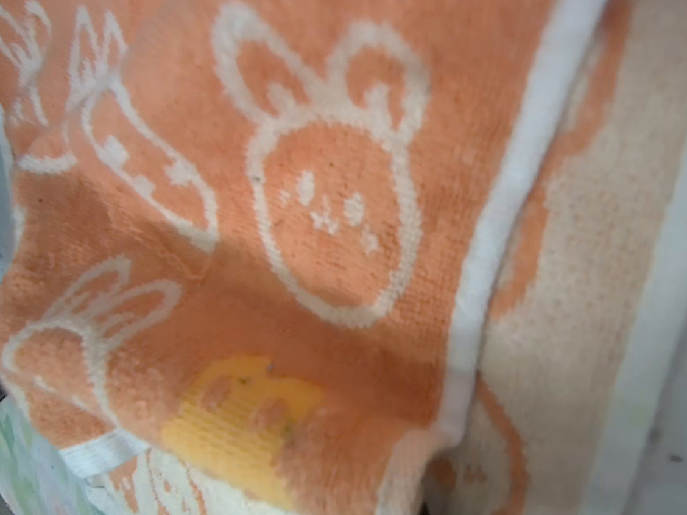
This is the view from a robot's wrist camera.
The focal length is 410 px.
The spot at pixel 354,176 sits 8.1 centimetres from the camera.
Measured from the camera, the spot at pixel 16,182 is 15.4 centimetres away.
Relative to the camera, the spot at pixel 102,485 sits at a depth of 23.8 centimetres.
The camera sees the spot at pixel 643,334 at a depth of 5.8 centimetres.
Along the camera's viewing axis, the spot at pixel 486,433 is 7.7 centimetres out.
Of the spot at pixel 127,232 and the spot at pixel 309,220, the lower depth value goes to the spot at pixel 309,220.
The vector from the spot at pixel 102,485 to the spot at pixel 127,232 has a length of 17.6 centimetres.
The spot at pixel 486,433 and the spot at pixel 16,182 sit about 16.5 centimetres from each other.
